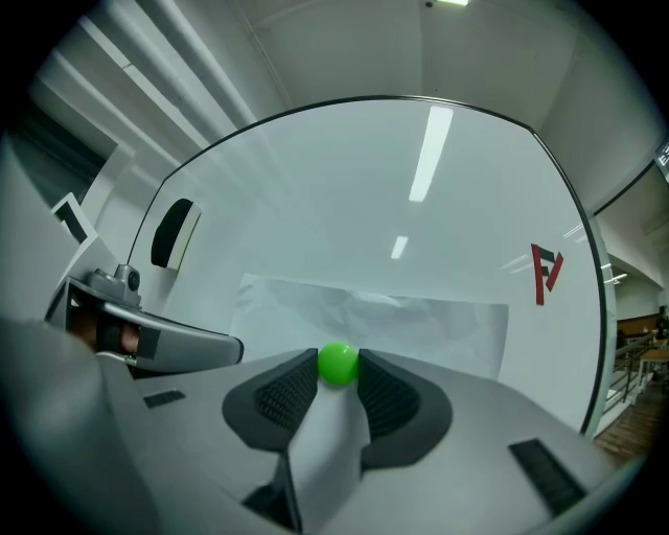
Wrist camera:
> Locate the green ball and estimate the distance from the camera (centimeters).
x=338, y=362, 10.3 cm
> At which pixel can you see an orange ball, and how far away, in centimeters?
The camera can't see the orange ball from here.
